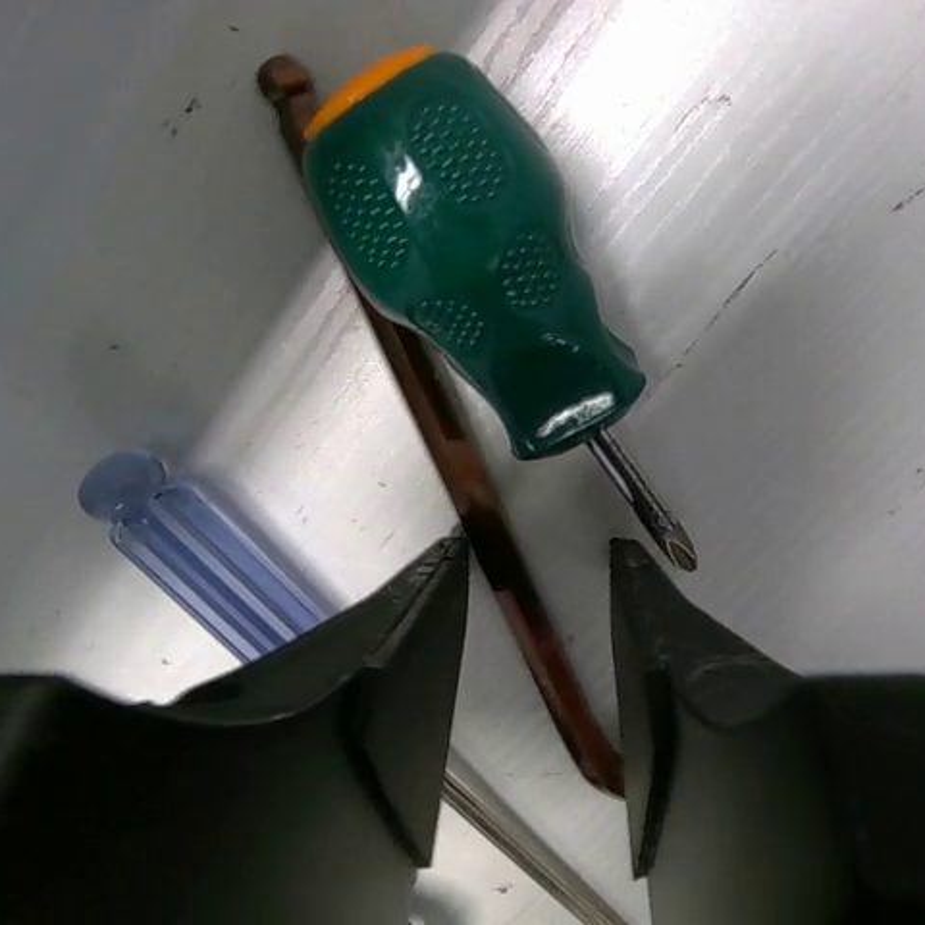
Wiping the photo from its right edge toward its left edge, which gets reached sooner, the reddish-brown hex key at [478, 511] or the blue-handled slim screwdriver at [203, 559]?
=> the reddish-brown hex key
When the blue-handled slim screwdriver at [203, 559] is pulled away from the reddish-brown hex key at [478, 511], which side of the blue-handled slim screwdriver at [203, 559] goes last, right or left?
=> right
